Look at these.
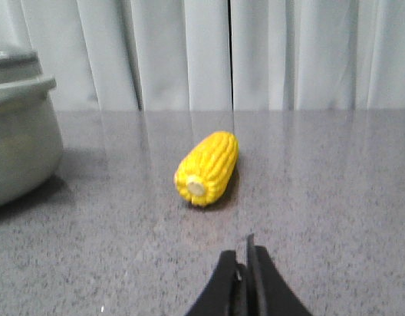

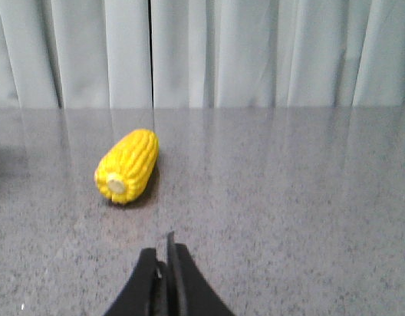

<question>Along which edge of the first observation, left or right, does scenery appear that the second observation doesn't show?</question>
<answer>left</answer>
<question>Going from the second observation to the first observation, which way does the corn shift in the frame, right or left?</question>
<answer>right</answer>
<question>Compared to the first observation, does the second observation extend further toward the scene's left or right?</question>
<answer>right</answer>
